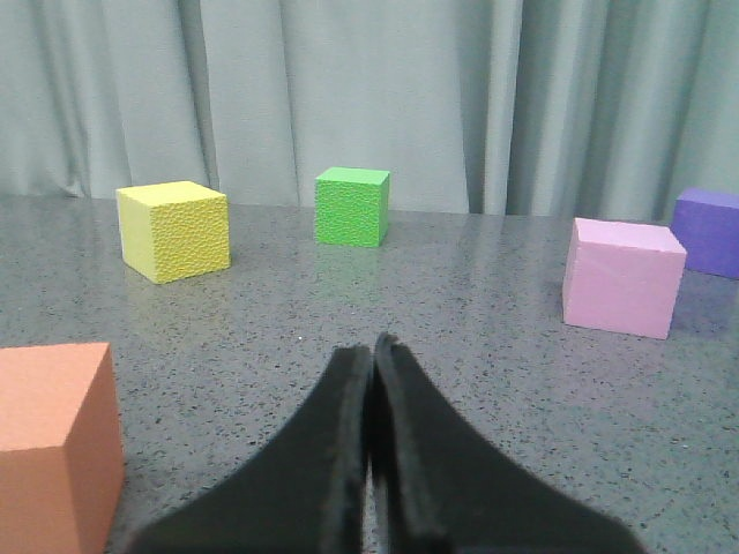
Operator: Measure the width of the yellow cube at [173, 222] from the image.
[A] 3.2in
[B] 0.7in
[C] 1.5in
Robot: A
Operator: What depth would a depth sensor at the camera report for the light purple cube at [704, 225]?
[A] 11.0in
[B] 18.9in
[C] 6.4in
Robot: B
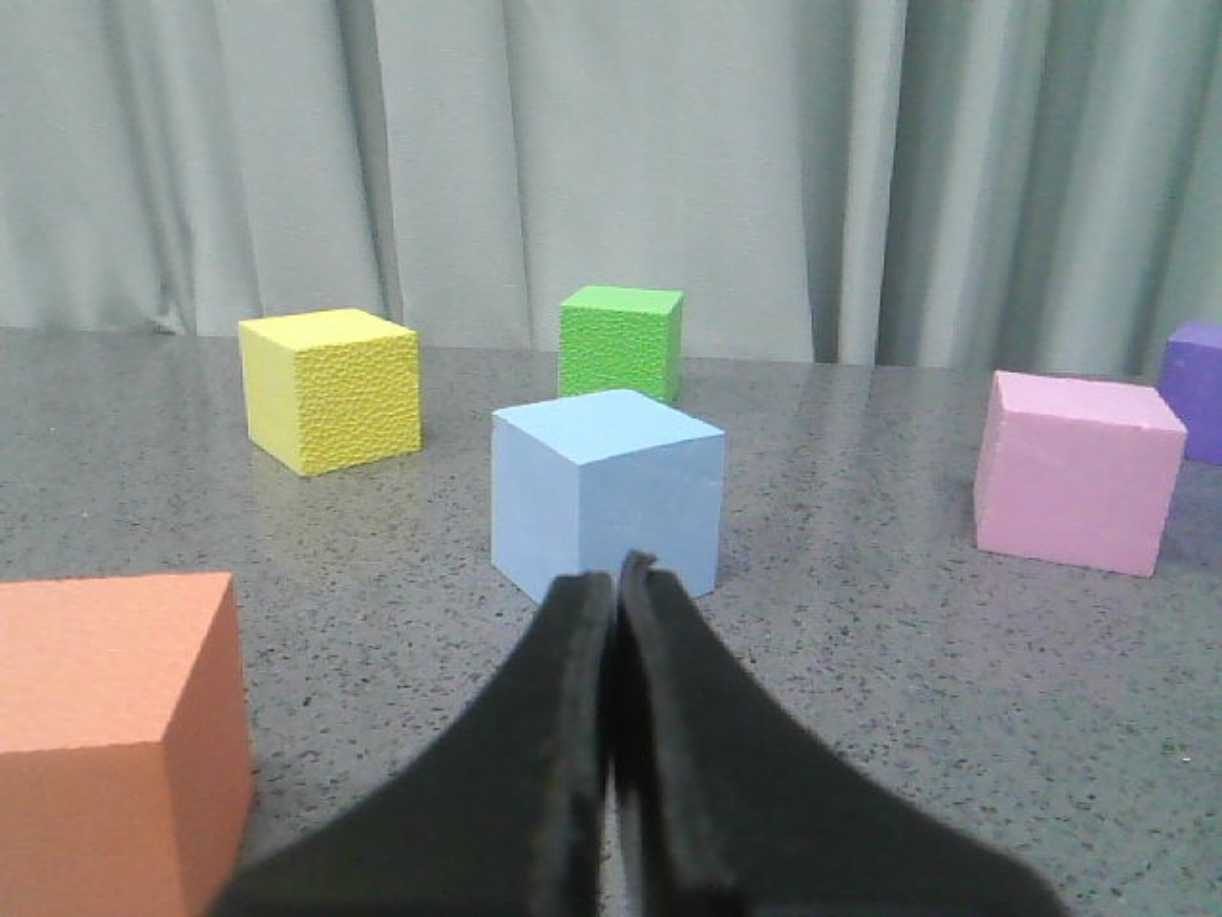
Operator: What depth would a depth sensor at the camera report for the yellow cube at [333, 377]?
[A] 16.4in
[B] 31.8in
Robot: A
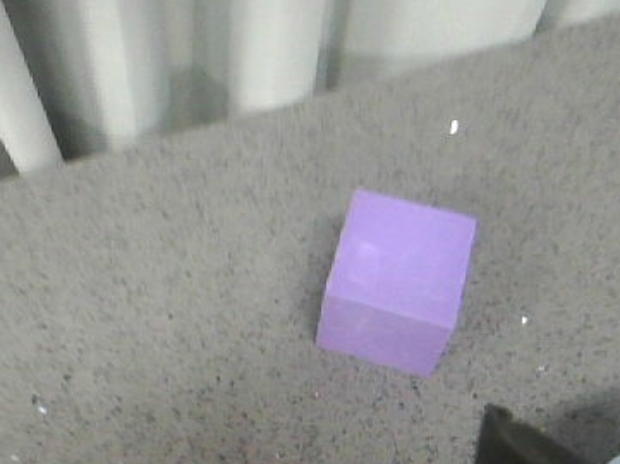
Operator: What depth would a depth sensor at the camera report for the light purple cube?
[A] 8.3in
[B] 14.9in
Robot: B
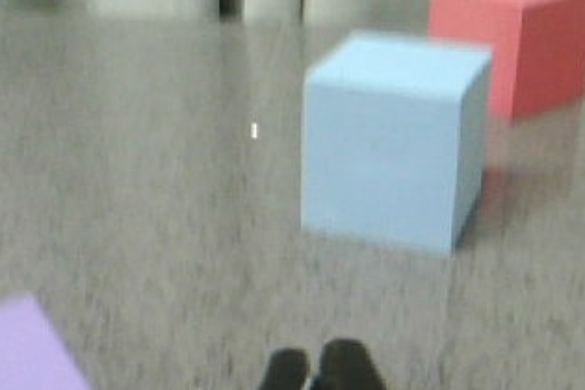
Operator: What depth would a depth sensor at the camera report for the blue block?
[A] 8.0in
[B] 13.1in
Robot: B
